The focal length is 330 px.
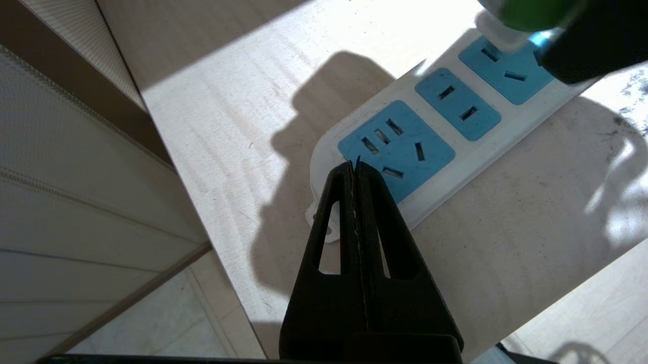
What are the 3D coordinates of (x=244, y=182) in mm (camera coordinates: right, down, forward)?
(-42, -1, 167)

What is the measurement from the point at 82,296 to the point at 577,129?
0.858 m

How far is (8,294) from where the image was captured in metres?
0.535

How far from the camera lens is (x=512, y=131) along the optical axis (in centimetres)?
13.7

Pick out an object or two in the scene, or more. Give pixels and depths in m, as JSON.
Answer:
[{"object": "power strip", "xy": [486, 146], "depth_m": 0.135}]

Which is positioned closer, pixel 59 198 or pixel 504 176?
pixel 504 176

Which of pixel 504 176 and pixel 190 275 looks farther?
pixel 190 275

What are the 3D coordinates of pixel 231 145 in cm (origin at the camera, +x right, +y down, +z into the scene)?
(-5.0, -2.1, 17.5)

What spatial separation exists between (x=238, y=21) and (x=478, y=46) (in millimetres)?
138

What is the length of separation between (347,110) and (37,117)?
1.188ft

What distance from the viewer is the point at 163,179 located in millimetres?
557

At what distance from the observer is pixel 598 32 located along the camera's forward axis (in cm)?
7.8

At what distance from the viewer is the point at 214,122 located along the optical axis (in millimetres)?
180

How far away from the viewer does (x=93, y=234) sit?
555mm

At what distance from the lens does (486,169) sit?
0.157m

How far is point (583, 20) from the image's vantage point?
78 millimetres

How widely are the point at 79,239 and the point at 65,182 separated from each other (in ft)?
0.510

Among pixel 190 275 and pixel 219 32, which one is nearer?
pixel 219 32
